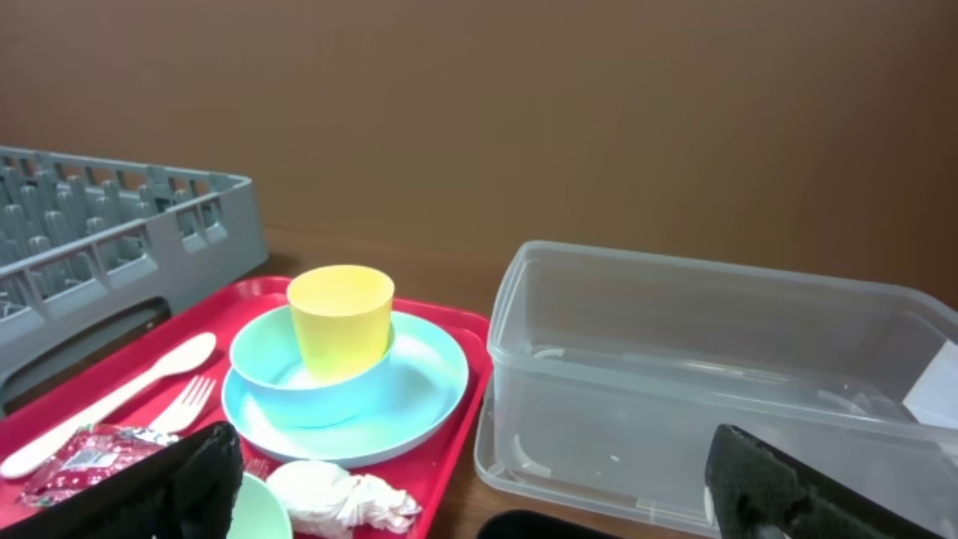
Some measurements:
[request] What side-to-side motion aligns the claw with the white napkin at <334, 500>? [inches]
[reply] 3.0 to the left
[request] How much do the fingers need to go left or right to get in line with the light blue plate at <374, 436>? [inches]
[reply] 2.8 to the left
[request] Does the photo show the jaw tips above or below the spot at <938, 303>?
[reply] below
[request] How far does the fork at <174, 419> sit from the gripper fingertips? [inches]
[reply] 13.1
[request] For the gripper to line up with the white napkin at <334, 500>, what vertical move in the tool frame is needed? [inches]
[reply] 6.1 down
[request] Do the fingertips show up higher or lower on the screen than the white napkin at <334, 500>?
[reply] higher
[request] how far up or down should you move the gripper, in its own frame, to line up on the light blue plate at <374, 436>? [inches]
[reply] 7.0 down
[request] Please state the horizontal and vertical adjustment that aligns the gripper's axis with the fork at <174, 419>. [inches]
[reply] 8.4 to the left and 6.6 down
